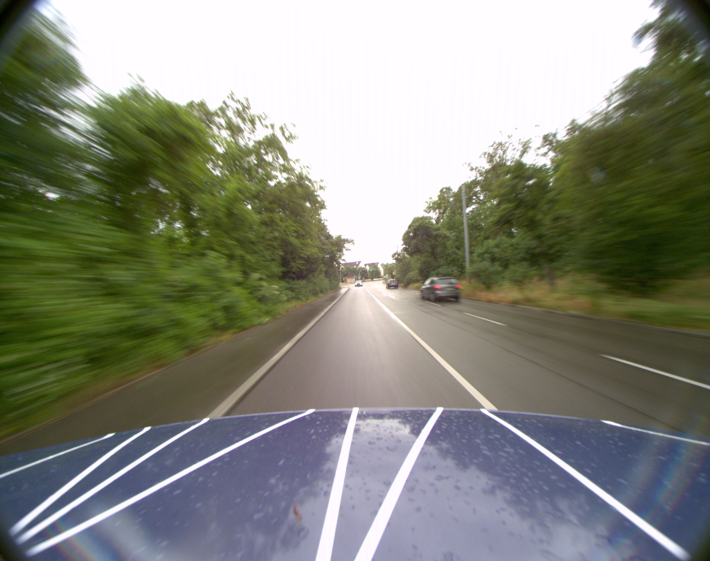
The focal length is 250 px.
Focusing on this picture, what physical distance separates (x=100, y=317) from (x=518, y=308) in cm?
1382

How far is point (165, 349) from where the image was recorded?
4.75m

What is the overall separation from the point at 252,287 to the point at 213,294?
2.83 metres

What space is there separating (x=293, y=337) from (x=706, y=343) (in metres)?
9.46

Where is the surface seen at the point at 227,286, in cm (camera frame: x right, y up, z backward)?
(-433, -12, -836)

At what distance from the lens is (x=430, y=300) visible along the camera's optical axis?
17.2m

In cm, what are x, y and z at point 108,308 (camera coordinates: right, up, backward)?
(-437, -45, -440)

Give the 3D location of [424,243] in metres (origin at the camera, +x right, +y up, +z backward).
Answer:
(7.22, 4.15, -26.29)

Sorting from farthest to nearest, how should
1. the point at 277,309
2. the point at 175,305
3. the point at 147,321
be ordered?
the point at 277,309
the point at 175,305
the point at 147,321

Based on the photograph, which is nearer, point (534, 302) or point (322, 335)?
point (322, 335)

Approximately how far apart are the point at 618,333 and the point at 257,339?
10507 mm

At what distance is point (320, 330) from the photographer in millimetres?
8621

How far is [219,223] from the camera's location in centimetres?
961

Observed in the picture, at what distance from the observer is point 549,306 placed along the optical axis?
393 inches

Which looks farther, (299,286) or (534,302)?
(299,286)

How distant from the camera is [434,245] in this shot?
88.8ft

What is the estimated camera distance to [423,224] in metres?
25.3

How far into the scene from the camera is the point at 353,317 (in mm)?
11063

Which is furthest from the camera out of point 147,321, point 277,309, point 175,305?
point 277,309

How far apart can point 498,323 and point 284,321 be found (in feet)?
26.5

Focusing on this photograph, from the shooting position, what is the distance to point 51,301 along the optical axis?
3164 mm

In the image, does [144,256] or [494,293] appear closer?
[144,256]

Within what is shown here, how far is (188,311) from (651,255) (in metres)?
13.4
